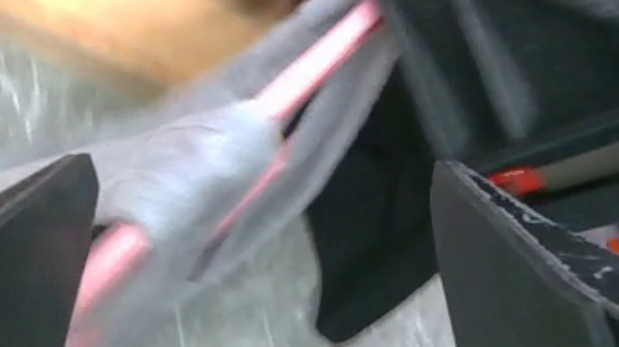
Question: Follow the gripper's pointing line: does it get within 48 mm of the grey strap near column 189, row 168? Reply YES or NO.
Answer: YES

